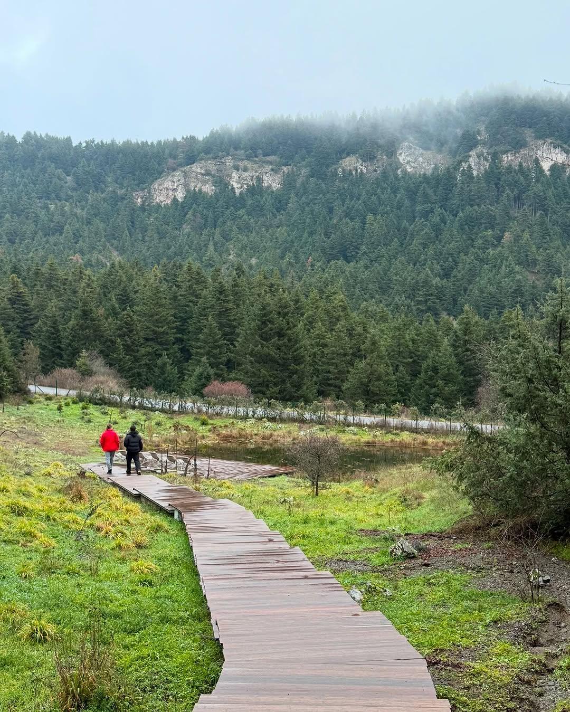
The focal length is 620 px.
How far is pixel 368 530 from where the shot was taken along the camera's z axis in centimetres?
1391

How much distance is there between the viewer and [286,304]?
5897cm

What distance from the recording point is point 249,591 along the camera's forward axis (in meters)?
8.10

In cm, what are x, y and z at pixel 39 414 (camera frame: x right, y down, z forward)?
(-1406, 336, 3569)

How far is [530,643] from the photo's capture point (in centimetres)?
712

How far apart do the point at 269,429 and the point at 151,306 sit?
28.9 metres

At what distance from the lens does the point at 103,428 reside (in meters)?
35.3

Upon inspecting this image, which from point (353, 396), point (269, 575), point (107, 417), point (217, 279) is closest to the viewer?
point (269, 575)

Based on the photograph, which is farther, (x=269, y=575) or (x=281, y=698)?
(x=269, y=575)

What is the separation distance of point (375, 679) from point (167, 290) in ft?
227

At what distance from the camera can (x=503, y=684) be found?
6160 mm

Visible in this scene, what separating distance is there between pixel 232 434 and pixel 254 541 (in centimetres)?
2948

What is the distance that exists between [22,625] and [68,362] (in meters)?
58.9

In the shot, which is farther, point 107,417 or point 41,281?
point 41,281

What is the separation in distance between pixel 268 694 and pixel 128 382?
191 ft

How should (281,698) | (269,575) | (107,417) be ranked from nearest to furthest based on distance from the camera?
(281,698), (269,575), (107,417)

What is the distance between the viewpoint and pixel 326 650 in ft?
20.2

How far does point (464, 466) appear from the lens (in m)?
11.7

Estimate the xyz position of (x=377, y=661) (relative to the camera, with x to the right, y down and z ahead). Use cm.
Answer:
(87, 289, 589)

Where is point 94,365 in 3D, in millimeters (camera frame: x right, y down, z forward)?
(-17727, 883, 57812)

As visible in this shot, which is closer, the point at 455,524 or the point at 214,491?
the point at 455,524

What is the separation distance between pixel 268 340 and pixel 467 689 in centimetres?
5259

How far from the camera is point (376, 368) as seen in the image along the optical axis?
54.8 m
